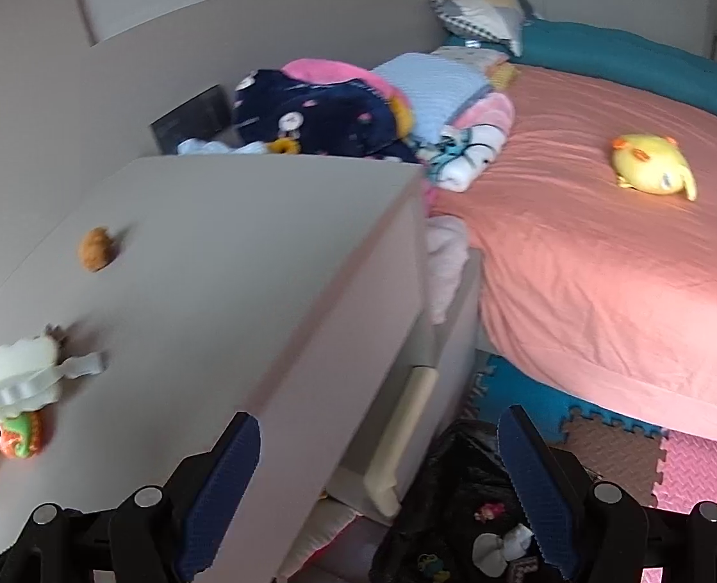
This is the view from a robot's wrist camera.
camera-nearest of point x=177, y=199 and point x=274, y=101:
Point x=177, y=199
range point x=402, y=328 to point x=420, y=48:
1.42 m
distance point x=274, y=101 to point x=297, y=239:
0.44 m
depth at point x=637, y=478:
0.69 m
